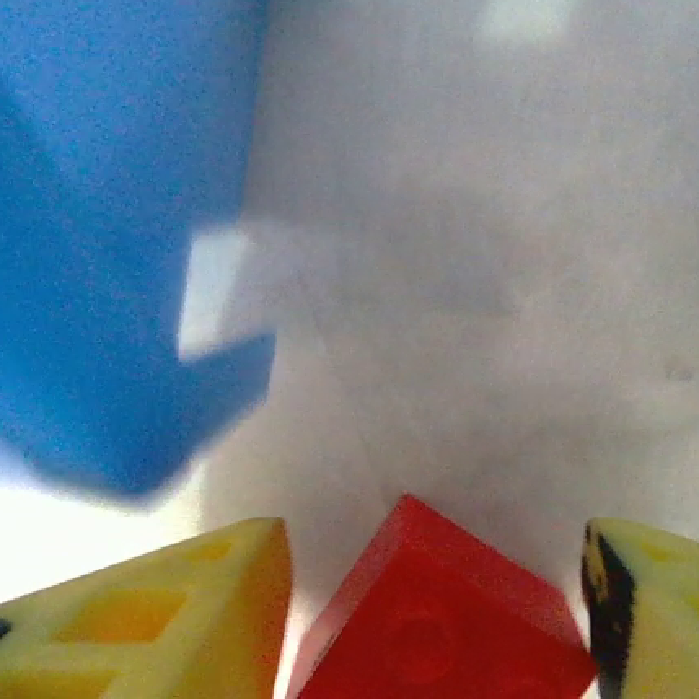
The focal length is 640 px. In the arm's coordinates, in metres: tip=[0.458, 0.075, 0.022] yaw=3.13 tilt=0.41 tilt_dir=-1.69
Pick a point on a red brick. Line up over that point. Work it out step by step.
Red brick: pixel (442, 624)
Where the gripper would land: (436, 551)
Offset right in the image ≈ 0.000 m
Offset up in the image ≈ -0.002 m
Image right, in the arm's axes = (cos(yaw), sin(yaw)) = (cos(3.13), sin(3.13)) = (-1.000, 0.012)
Image up, in the arm's axes = (-sin(yaw), cos(yaw)) = (-0.012, -1.000)
Move = offset right × image right + offset up × image up = 0.000 × (-1.000, 0.012) + (-0.002) × (-0.012, -1.000) = (0.000, 0.002) m
Target = tip + move = (0.458, 0.075) + (0.000, 0.002) = (0.458, 0.077) m
Distance to move = √(0.000² + 0.002²) = 0.002 m
Lined up to begin with (within 0.02 m)? 0.002 < 0.02, so yes
